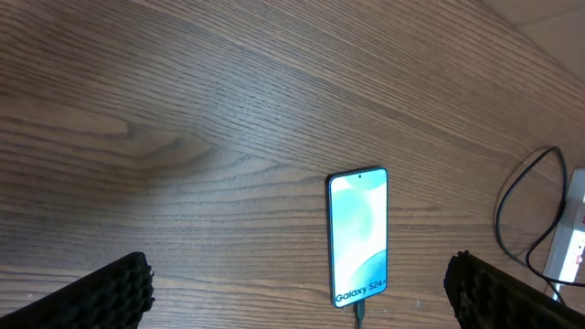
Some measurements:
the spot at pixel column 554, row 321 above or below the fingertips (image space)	below
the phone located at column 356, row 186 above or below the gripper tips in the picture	above
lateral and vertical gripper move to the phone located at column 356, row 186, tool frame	right 6.8 centimeters and down 8.8 centimeters
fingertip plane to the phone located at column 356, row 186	20.4 centimeters
